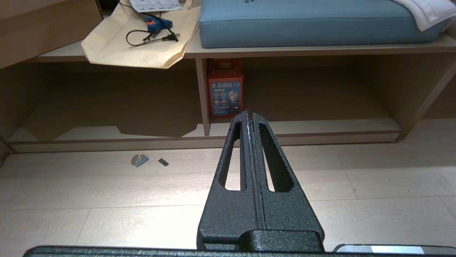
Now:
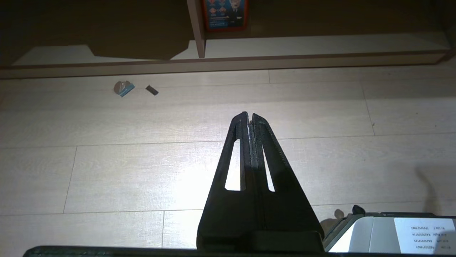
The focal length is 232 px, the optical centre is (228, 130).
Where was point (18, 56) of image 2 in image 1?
[60, 133]
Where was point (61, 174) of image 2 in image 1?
[70, 234]
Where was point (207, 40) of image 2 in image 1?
[211, 124]
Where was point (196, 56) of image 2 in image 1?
[202, 134]
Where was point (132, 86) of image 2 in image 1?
[147, 158]
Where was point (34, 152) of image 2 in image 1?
[50, 214]
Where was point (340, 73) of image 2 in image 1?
[320, 149]
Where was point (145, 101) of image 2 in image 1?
[156, 170]
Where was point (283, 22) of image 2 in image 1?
[270, 112]
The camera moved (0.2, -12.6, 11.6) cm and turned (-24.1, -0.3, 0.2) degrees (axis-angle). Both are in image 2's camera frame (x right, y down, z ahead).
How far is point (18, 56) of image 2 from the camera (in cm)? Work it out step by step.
Match in image 1: (60, 133)
Lens distortion: small
With the camera's turn undone = (60, 133) rotated by (24.1, 0.3, -0.2) degrees = (47, 31)
Shift in x = 47 - 18 = 29 px
Pixels from centre = 47 - 228 = -181 px
Depth = (focal length · move right - pixels from centre · move ahead) / shift = (232 · 0.2 - (-181) · 11.6) / 29 = (46.4 - (-2099.6)) / 29 = 2146 / 29 = 74.0 cm
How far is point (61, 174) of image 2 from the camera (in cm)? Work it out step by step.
Match in image 1: (70, 234)
Lens distortion: small
With the camera's turn undone = (70, 234) rotated by (24.1, 0.3, -0.2) degrees = (86, 131)
Shift in y = 131 - 174 = -43 px
Pixels from centre = 131 - 130 = 1 px
Depth = (focal length · move down - pixels from centre · move ahead) / shift = (232 · (-12.6) - 1 · 11.6) / (-43) = (-2923.2 - 11.6) / (-43) = -2934.8 / (-43) = 68.3 cm
